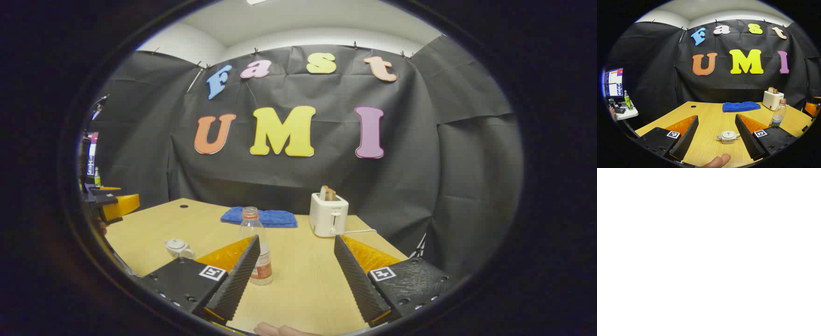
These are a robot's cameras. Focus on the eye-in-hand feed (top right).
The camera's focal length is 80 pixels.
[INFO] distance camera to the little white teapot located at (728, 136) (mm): 206
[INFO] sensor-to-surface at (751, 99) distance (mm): 674
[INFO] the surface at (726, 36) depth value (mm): 743
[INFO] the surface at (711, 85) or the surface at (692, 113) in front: surface at (692, 113)
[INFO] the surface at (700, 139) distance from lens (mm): 257
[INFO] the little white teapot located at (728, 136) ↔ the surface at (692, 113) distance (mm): 382
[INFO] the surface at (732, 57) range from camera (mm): 732
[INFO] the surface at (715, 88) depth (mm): 781
